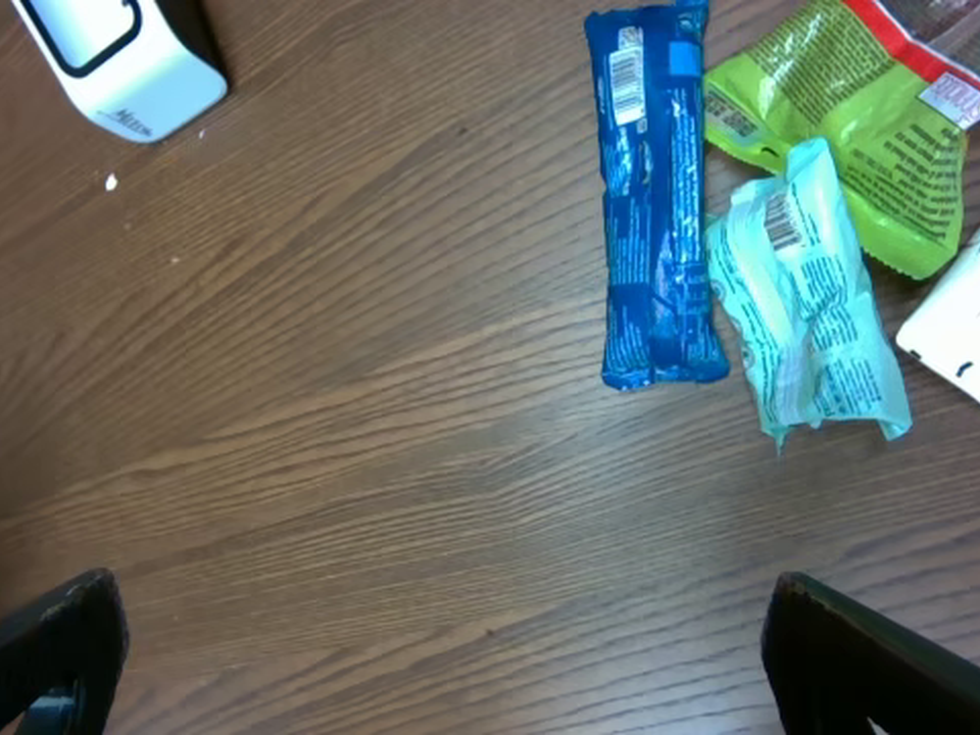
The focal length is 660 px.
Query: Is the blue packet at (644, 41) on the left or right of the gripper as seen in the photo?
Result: Right.
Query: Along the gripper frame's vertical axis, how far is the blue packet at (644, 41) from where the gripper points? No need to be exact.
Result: Up by 8 centimetres.
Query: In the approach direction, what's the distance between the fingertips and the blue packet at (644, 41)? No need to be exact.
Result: 29 centimetres.
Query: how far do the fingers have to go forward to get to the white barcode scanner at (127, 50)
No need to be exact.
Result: 37 centimetres.
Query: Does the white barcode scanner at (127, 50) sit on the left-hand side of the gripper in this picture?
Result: Yes.
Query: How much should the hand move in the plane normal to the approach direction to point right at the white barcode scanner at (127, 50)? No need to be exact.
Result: Left by 19 centimetres / up by 8 centimetres.
